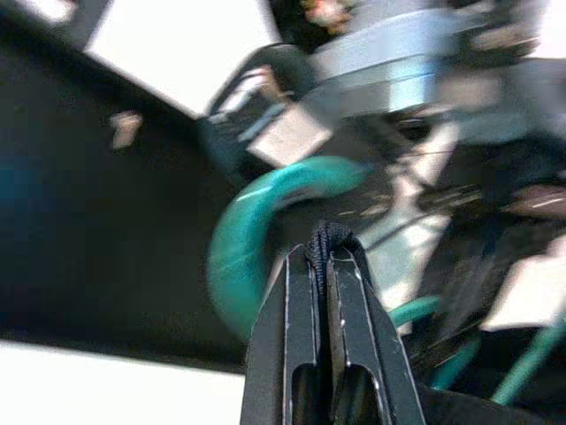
Check whether the distance from the camera to the spot at pixel (x=287, y=286) is below 4 cm. True or false?
Answer:
false
Of the spot at pixel (x=262, y=397) and the spot at pixel (x=280, y=281), which has the smaller depth?
Answer:
the spot at pixel (x=262, y=397)
Estimate the distance between the camera and the spot at pixel (x=355, y=370).
Answer:
roughly 6.6 cm
In this image, is the spot at pixel (x=257, y=382) over 20 cm away from the camera? True or false?
Answer:
false
What's the depth of the spot at pixel (x=383, y=320) in this frame?
Answer:
roughly 7.6 cm
Checking: how far is the spot at pixel (x=383, y=320) from the spot at pixel (x=280, y=281)?
Answer:
roughly 2.5 cm
Measure the straight-line distance from the spot at pixel (x=257, y=382) to the spot at pixel (x=262, y=397).
Answer:
roughly 0.3 cm
